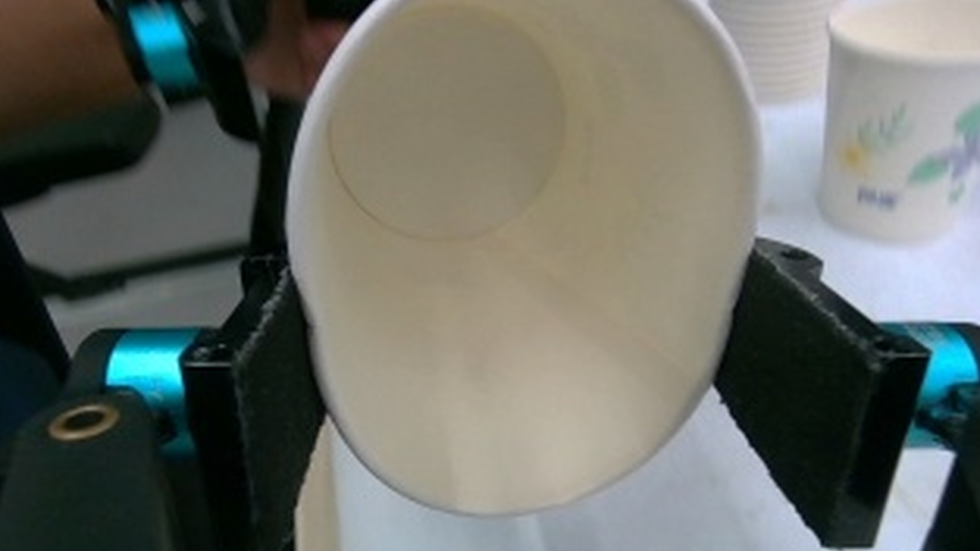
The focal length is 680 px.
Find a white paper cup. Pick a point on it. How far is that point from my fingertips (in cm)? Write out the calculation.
Where the fingertips would meet: pixel (522, 374), depth: about 11.2 cm
White paper cup: pixel (527, 173), depth: about 14.4 cm
Forward = object depth - fingertip depth = 14.4 - 11.2 = 3.2 cm
Right of the fingertips: about 0.4 cm
Down from the fingertips: about -4.0 cm
Distance = sqrt(forward^2 + right^2 + down^2) = sqrt(3.2^2 + 0.4^2 + (-4.0)^2) = 5.1 cm
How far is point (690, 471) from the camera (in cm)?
21.0
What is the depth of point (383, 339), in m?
0.114
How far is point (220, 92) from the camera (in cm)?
13.6
